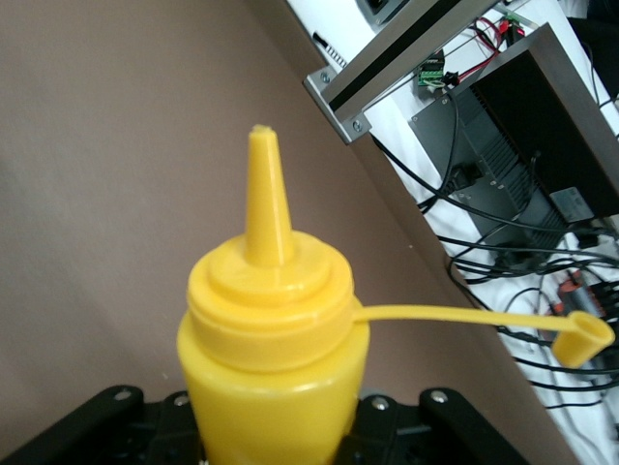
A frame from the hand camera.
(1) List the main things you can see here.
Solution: There is a yellow squeeze bottle with a tethered cap, a black gripper, a metal bar, a dark metal-cased device, and many cables.
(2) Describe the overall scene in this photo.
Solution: A yellow plastic squeeze bottle stands upright between the black jaws of a gripper, with its cap hanging out to the side on a strap. Behind it is a plain brown surface, and to the right a white surface holds a metal-cased device and a tangle of black cables. A metal bar juts in from the top.
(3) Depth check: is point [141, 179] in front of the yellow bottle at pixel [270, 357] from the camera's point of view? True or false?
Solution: false
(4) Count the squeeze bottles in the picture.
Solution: There is one squeeze bottle.
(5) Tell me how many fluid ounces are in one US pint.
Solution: 16 fluid ounces
